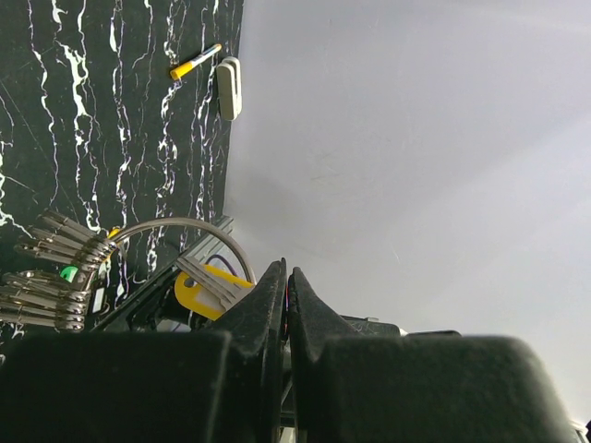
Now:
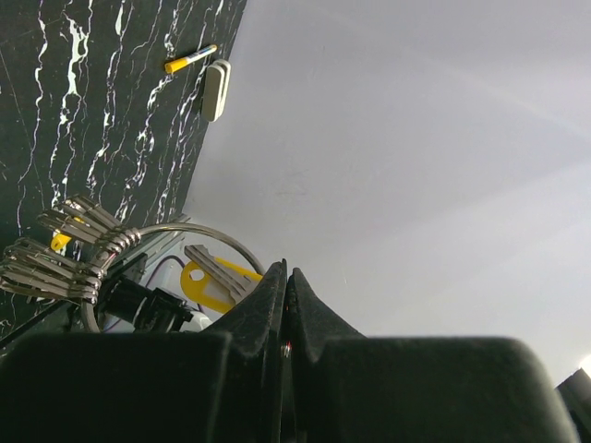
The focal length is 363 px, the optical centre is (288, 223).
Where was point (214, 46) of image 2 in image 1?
[218, 45]
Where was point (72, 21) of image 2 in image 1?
[66, 47]
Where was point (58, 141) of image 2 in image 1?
[79, 162]
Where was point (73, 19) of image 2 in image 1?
[66, 45]
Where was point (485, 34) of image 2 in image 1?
out of view
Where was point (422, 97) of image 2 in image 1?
[444, 47]
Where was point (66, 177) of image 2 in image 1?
[94, 194]
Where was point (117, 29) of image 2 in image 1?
[113, 46]
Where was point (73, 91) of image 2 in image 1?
[82, 113]
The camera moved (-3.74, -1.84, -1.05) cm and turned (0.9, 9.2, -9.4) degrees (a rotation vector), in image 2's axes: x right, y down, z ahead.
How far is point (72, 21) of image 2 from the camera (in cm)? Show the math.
Match in image 1: (66, 47)
Lens distortion: small
Without the rotation = (66, 47) rotated by (-0.9, -9.2, 9.4) degrees = (16, -8)
Parallax in x = 16 - 72 = -56 px
Pixels from centre = 16 - 288 = -272 px
Depth = (focal length * move right - pixels from centre * move ahead) / parallax = (363 * (-3.74) - (-272) * (-1.05)) / (-56) = (-1357.62 - 285.6) / (-56) = -1643.22 / (-56) = 29.3 cm
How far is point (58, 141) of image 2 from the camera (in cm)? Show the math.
Match in image 1: (79, 162)
Lens distortion: small
Without the rotation = (79, 162) rotated by (-0.9, -9.2, 9.4) degrees = (8, 119)
Parallax in x = 8 - 58 = -50 px
Pixels from centre = 8 - 288 = -280 px
Depth = (focal length * move right - pixels from centre * move ahead) / parallax = (363 * (-3.74) - (-280) * (-1.05)) / (-50) = (-1357.62 - 294) / (-50) = -1651.62 / (-50) = 33.0 cm
